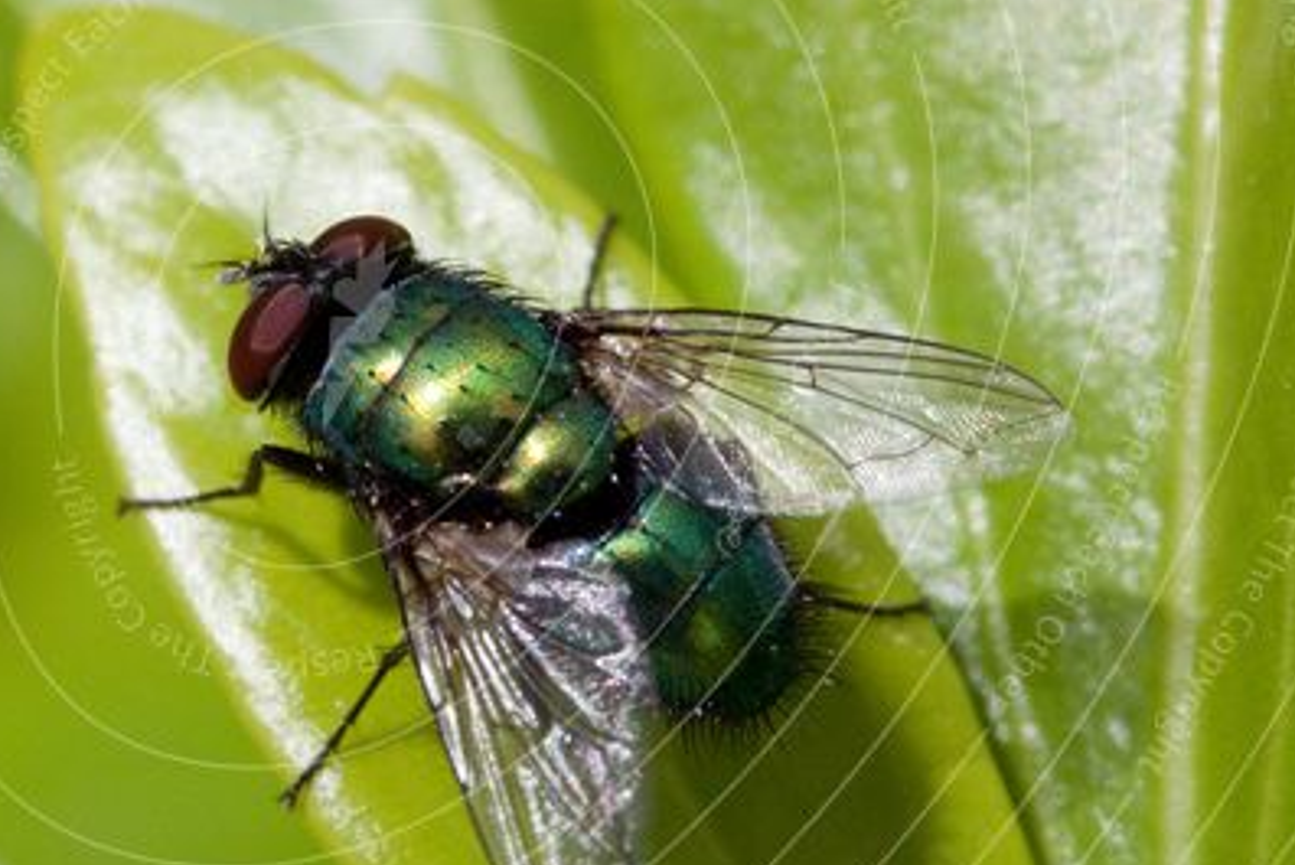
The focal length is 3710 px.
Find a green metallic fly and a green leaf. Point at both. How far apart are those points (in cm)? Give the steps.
Green metallic fly: at (592, 517), depth: about 5.3 cm
Green leaf: at (751, 863), depth: about 4.8 cm
Difference across the image: about 0.5 cm
Depth difference = 5.3 - 4.8 = 0.5 cm
Straight-line distance = sqrt(difference across the image^2 + depth difference^2) = sqrt(0.5^2 + 0.5^2) = 0.7 cm
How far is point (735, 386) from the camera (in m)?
0.054
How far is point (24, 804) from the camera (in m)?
0.054
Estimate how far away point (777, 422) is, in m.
0.054
